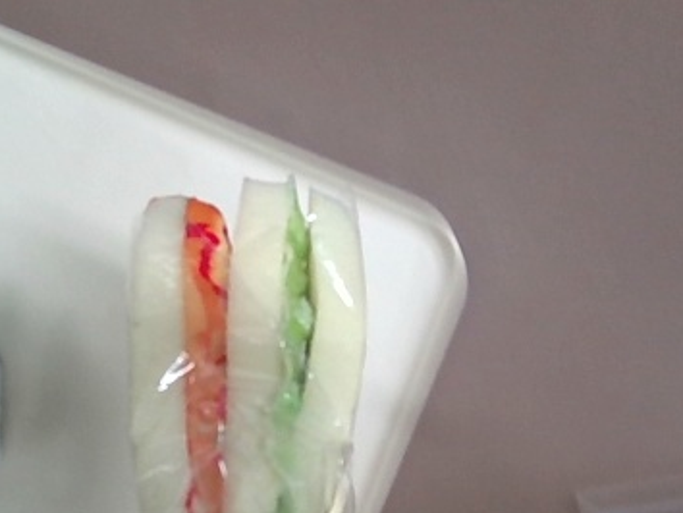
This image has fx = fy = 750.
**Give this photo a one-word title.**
Sandwich

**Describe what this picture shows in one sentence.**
A sandwich with red and green fillings, wrapped in clear plastic, lies on a white surface with a raised edge.

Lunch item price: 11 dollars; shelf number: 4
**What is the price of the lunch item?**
11 dollars

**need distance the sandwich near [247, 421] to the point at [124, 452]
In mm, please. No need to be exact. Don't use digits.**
Two hundred forty-two millimetres

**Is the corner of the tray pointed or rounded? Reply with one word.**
Rounded

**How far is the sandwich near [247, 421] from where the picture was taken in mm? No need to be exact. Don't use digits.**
One hundred thirty millimetres

